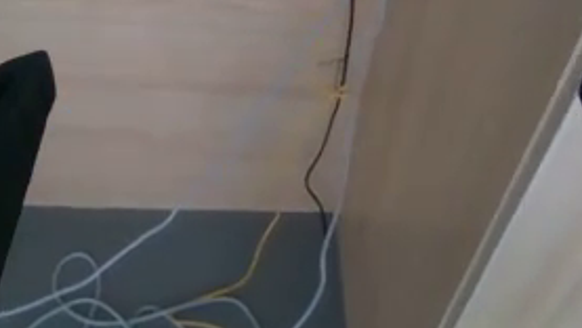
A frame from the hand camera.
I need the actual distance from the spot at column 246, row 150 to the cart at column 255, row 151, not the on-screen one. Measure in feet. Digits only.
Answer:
not in this picture
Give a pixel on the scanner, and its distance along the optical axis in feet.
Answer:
no scanner visible
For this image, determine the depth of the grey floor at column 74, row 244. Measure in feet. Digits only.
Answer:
4
